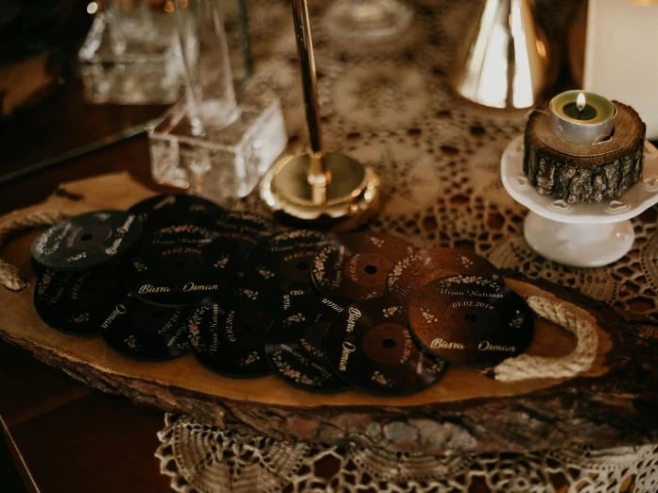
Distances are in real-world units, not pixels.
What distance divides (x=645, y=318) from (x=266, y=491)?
33 centimetres

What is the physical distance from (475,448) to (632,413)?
0.11 m

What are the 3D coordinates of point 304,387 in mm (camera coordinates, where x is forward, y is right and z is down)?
(516, -18, 105)

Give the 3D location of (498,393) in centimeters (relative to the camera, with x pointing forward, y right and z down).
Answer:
(49, 12, 10)

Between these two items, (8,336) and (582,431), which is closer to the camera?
(582,431)

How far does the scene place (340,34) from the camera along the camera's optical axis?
98cm

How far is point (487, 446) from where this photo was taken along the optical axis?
0.50 meters

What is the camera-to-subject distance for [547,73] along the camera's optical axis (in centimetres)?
79

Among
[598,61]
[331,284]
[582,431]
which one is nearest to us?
[582,431]

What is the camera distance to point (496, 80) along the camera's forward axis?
0.79m

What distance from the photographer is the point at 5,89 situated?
833 mm

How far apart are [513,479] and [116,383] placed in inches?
12.5

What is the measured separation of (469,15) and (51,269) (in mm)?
686

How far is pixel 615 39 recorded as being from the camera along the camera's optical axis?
2.21 ft

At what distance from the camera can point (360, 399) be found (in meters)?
0.51

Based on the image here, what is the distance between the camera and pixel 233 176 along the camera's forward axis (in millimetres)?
768

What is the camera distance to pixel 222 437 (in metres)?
0.55

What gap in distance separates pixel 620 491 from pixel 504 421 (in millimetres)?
128

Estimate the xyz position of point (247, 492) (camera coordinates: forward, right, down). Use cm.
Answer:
(51, -6, 18)

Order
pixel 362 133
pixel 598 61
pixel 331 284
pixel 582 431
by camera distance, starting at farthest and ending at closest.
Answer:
pixel 362 133 → pixel 598 61 → pixel 331 284 → pixel 582 431

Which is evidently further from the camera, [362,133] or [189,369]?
[362,133]

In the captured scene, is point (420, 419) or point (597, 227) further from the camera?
point (597, 227)

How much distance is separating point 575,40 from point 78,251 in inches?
24.2
